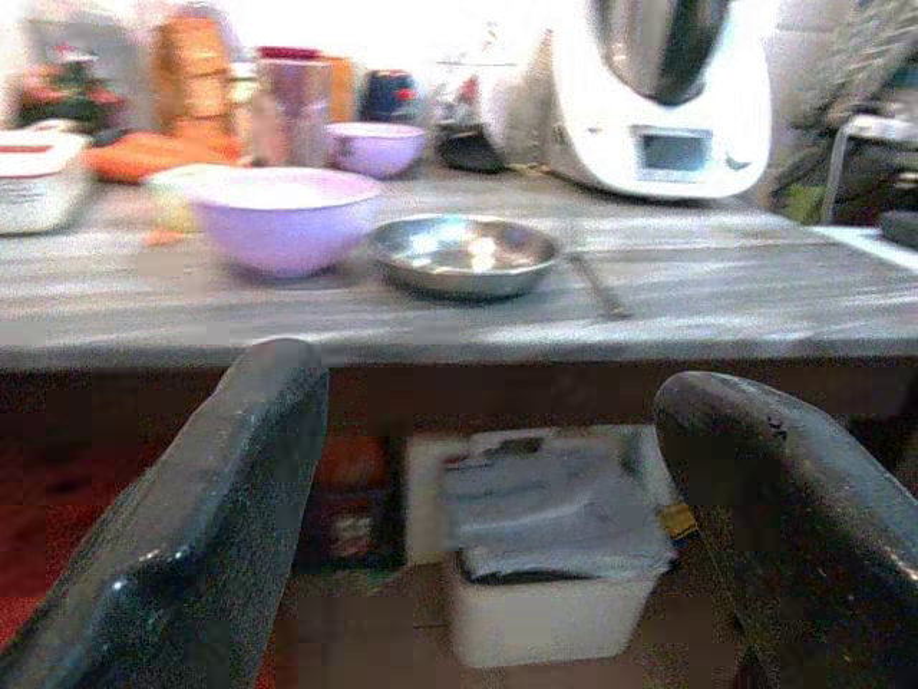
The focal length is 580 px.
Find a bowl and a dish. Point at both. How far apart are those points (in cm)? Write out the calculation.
Bowl: at (284, 214), depth ≈ 39.7 cm
Dish: at (462, 254), depth ≈ 50.2 cm
Difference in the image plane ≈ 12.2 cm
Depth difference = 50.2 - 39.7 = 10.5 cm
Distance = √(difference in the image plane² + depth difference²) = √(12.2² + 10.5²) = 16.1 cm
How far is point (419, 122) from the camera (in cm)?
94.4
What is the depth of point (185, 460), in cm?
6.5
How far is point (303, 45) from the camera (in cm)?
91.5
